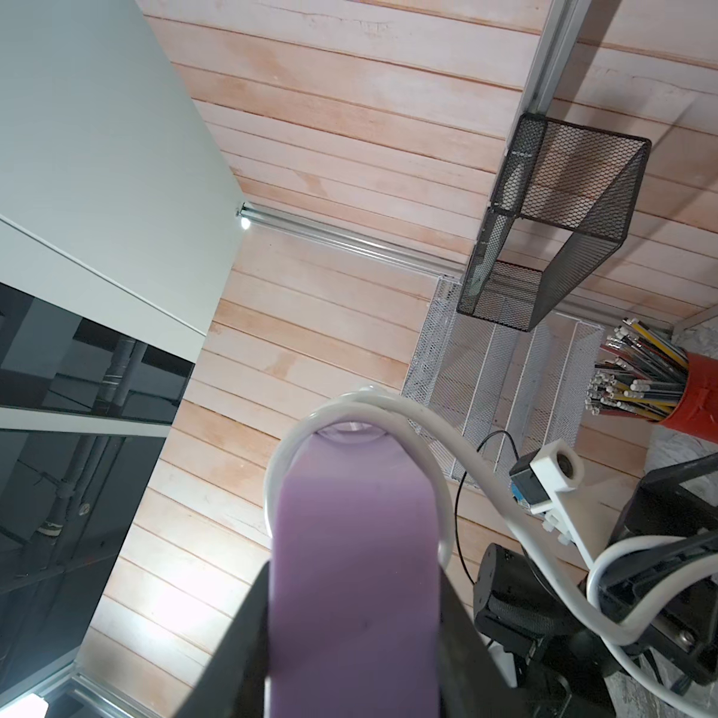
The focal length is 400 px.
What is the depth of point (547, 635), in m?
0.33
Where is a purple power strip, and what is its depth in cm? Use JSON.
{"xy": [352, 560], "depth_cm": 7.8}
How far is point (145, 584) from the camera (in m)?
0.87
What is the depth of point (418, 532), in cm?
7.9
